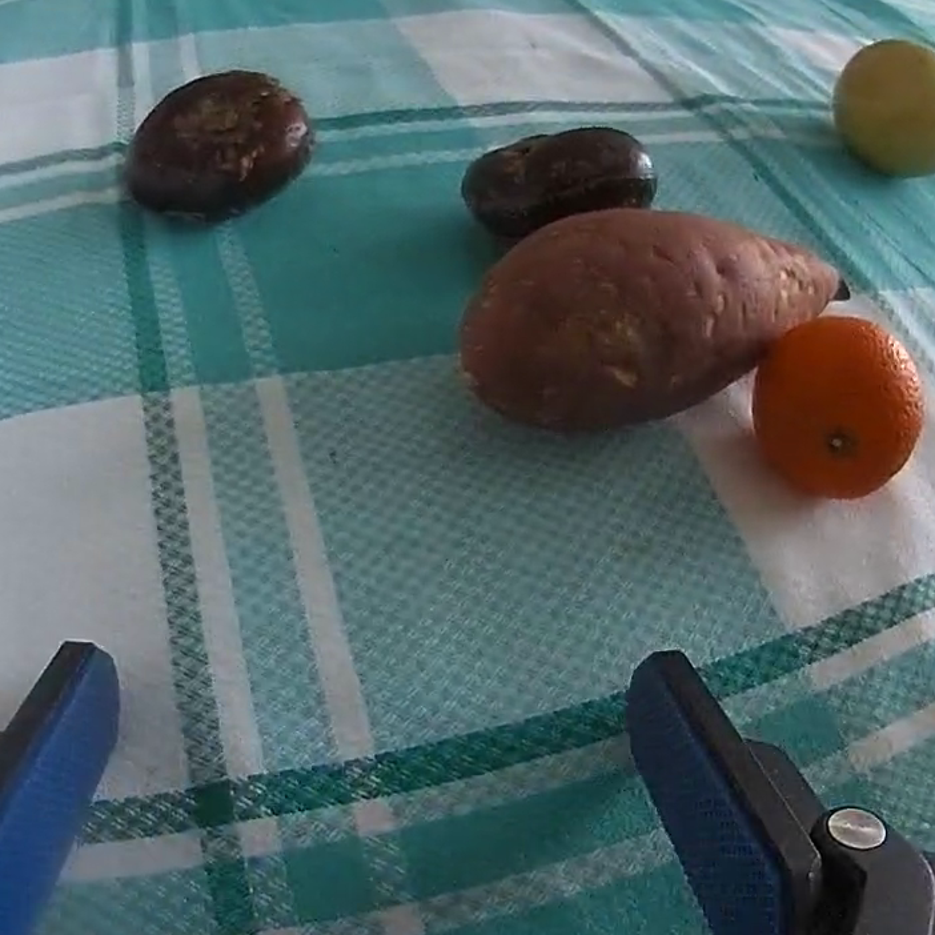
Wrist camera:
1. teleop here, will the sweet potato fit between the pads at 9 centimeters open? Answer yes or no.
Yes
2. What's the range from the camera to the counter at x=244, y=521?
13.9 centimeters
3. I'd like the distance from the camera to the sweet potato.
12.8 centimeters
